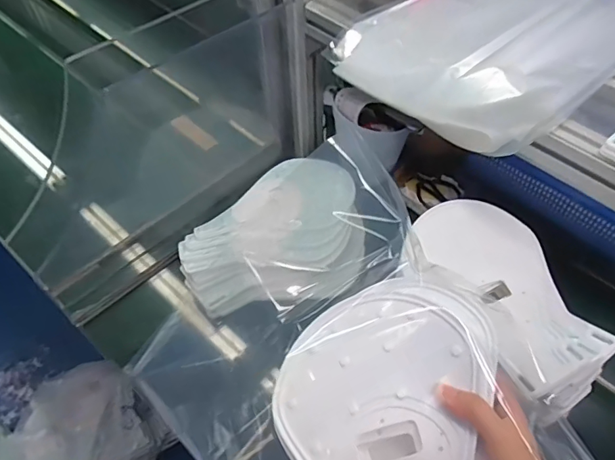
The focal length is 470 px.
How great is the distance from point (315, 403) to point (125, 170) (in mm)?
1467

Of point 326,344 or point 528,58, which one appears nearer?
point 326,344

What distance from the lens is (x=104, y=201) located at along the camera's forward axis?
1.765 m

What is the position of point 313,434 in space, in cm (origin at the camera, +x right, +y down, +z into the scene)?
(0.5, 16.7, 37.3)

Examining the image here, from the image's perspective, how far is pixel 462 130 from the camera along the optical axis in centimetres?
48.0

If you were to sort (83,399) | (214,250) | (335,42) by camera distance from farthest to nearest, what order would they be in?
(83,399) > (214,250) > (335,42)

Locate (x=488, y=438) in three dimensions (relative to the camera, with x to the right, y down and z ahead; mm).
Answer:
(130, 150, 316)

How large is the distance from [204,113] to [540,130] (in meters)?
1.362

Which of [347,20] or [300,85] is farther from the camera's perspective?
[300,85]

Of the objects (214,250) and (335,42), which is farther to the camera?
(214,250)

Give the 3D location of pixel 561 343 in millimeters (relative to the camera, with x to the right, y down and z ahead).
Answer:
(256, 115, 443)

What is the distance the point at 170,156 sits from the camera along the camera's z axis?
65.14 inches

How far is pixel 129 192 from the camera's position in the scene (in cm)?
169.2

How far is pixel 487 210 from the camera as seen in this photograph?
55.8 cm

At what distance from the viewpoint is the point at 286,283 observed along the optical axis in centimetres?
68.3

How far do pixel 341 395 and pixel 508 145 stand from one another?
0.944 ft

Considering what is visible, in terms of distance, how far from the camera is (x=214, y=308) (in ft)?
2.238

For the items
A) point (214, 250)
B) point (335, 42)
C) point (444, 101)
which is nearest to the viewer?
point (444, 101)

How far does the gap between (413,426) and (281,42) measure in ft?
1.988

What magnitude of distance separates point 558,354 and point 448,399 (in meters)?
0.171

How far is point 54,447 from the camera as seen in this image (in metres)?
1.140

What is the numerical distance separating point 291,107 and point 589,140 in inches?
18.69

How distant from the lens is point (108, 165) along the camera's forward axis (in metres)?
1.694
